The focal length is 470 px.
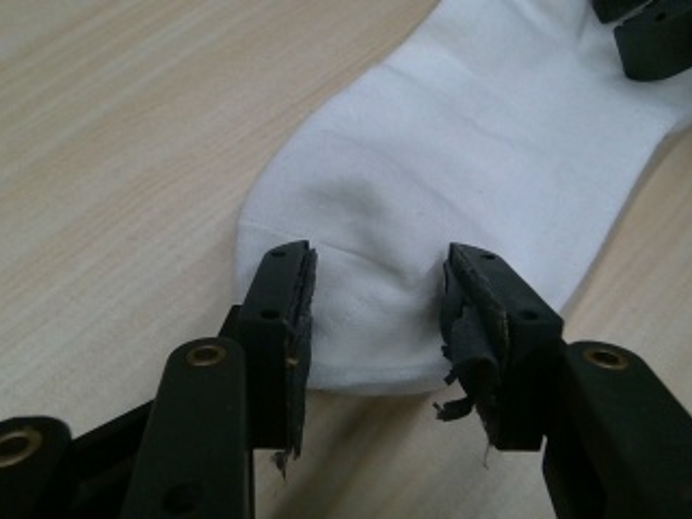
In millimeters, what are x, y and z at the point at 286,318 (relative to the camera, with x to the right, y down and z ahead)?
(-9, 9, 72)

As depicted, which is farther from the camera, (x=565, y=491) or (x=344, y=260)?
(x=344, y=260)

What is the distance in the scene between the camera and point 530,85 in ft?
0.496

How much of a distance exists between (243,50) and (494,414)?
5.22 inches

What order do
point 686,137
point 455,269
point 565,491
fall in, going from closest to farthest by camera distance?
point 565,491 < point 455,269 < point 686,137

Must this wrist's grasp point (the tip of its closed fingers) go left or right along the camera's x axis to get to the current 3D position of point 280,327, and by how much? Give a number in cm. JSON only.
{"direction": "left", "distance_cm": 1.8}

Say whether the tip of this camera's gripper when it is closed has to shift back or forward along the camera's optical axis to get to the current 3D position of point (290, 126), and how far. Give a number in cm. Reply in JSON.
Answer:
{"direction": "forward", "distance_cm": 2.6}

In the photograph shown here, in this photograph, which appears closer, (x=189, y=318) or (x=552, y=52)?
(x=189, y=318)

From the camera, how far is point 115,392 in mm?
103

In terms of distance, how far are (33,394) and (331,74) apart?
120 mm

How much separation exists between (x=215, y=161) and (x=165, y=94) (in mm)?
29

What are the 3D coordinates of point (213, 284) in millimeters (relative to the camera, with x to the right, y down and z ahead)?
(-33, 6, 116)

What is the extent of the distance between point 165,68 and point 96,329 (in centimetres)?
8.4

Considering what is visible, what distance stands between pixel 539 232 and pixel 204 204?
0.287 ft

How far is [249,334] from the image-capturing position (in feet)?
0.231

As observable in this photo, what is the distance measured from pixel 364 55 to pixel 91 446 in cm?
13.8

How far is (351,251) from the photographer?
0.345 ft

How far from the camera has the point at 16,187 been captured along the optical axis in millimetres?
121

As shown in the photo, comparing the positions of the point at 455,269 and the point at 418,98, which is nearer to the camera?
the point at 455,269

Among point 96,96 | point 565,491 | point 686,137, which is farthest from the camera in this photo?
point 686,137

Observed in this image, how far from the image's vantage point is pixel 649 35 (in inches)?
5.63

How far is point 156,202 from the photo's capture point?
0.124m

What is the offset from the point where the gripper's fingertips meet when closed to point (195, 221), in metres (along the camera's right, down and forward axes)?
(-0.048, -0.017, 0.009)

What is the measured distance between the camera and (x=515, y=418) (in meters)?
0.072

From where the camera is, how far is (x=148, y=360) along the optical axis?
0.349ft

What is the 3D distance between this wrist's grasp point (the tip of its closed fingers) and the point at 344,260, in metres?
0.015

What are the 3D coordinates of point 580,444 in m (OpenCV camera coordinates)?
(0.032, 0.025, 0.063)
